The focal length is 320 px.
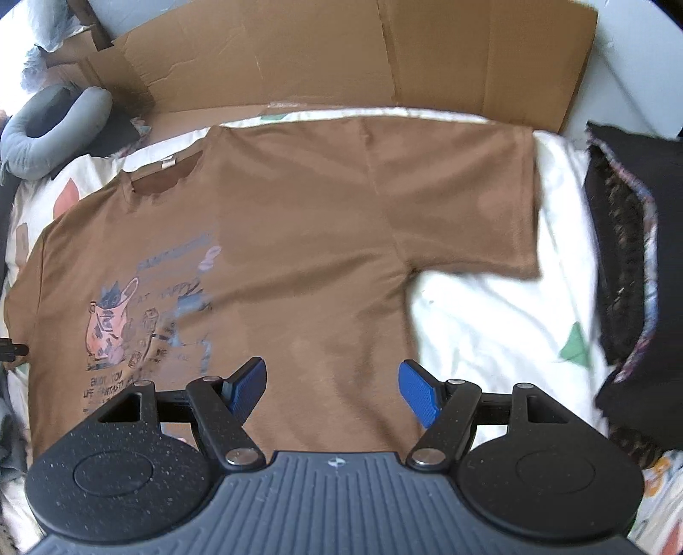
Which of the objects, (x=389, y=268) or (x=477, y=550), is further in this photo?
(x=389, y=268)

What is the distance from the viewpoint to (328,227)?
31.7 cm

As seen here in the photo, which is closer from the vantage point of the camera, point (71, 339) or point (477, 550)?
point (477, 550)

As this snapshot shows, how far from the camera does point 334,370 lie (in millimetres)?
263

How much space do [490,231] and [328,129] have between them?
233 mm

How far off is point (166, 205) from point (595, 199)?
0.52 metres

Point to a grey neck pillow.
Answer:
[55, 127]

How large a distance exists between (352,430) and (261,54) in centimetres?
50.3

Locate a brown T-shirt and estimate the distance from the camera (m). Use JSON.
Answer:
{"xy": [307, 239], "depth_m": 0.316}

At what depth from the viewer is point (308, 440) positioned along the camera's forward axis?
243mm

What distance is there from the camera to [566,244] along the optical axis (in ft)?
0.86

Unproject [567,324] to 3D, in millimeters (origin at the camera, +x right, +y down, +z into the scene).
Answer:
(206, 28, 238)

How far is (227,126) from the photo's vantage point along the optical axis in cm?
42.5

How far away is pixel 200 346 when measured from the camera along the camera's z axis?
0.955 feet

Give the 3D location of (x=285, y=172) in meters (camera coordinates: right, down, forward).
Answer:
(-0.067, -0.142, 0.352)

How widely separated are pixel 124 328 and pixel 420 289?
0.34 meters

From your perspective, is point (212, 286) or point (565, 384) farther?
point (212, 286)

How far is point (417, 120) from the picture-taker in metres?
0.33

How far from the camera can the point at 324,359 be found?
0.27m

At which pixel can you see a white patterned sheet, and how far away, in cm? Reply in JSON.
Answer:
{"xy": [490, 316], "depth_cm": 26.1}
